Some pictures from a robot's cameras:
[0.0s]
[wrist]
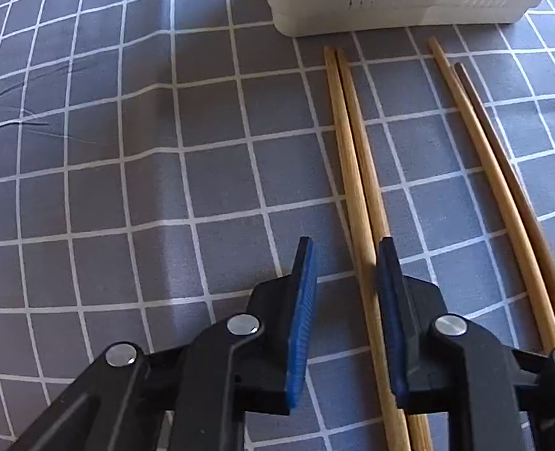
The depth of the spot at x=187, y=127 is 15 cm.
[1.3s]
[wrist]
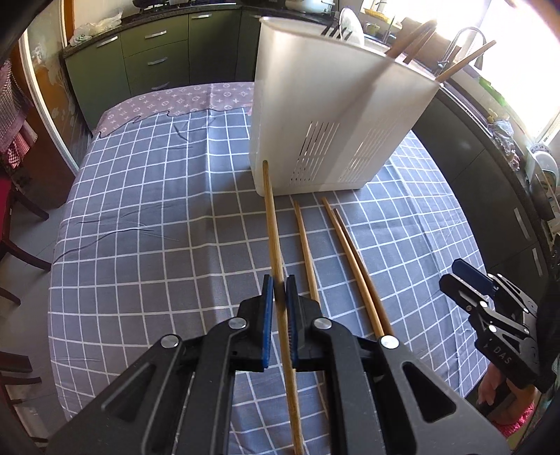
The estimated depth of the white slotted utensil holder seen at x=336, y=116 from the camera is 13 cm.
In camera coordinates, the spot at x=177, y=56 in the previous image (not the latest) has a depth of 15 cm.
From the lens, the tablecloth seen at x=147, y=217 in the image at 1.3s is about 18 cm away.
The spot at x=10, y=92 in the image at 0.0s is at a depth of 15 cm.
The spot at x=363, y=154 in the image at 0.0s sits 14 cm from the camera.
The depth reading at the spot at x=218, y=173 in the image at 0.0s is 14 cm.
